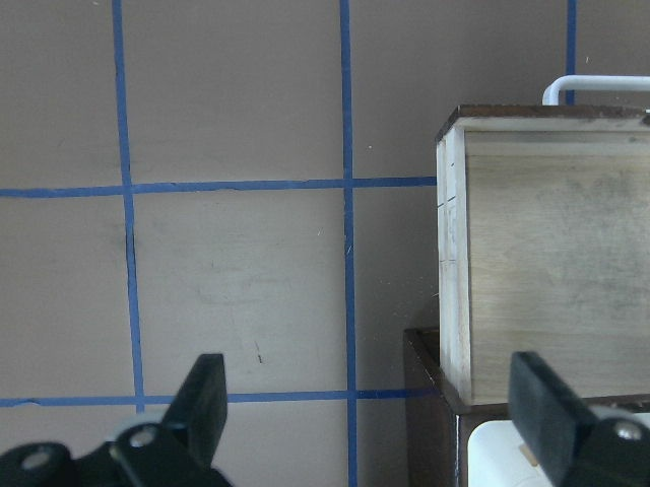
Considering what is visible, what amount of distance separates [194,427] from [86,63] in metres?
0.509

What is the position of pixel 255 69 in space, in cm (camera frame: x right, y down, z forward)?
(-8.3, -18.4, 50.5)

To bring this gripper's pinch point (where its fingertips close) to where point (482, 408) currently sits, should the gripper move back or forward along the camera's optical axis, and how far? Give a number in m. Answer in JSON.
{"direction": "forward", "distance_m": 0.163}

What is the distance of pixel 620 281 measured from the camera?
1.331 feet

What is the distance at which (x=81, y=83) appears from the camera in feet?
1.656

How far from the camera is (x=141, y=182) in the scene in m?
0.514

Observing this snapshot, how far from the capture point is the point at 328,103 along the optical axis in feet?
1.669

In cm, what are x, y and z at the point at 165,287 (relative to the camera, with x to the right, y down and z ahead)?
(-18.5, 5.0, 52.3)

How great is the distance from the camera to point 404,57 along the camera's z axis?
505 millimetres

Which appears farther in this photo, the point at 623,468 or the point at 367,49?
the point at 367,49

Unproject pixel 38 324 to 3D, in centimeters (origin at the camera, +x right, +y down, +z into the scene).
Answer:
(-32.8, 9.1, 52.5)

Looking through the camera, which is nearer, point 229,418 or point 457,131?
point 457,131

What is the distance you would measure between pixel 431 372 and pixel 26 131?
0.483 metres

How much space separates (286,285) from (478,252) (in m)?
0.215

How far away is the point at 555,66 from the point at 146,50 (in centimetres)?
43.5

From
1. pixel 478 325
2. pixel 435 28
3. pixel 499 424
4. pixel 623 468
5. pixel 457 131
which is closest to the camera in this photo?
pixel 623 468

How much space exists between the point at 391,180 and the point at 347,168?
4.9cm

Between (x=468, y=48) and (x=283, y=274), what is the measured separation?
31.4cm

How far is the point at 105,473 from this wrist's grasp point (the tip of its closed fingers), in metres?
0.087

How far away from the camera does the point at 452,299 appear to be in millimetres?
386

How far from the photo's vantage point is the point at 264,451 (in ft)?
1.767

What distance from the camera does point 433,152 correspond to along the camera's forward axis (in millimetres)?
514

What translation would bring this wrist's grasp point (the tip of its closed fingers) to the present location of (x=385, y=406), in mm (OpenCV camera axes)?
(47, 147, 376)

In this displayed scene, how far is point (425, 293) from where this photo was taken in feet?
1.725

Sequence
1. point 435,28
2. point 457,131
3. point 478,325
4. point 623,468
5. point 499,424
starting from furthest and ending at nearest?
point 435,28 > point 478,325 > point 457,131 > point 499,424 > point 623,468

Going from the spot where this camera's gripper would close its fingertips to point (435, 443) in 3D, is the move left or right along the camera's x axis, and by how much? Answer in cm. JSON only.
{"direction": "right", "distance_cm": 7.1}

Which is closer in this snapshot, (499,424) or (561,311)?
(499,424)
